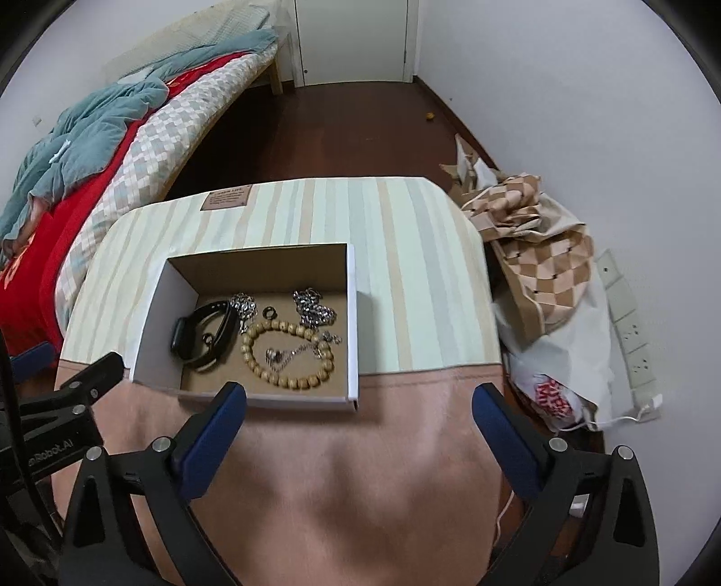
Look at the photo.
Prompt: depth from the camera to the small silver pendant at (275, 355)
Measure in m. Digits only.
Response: 0.24

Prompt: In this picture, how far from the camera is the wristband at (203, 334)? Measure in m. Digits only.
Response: 0.25

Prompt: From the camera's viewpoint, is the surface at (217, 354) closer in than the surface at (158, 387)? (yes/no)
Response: No

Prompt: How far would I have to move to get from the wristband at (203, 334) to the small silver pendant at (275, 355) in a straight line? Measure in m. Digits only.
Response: 0.09

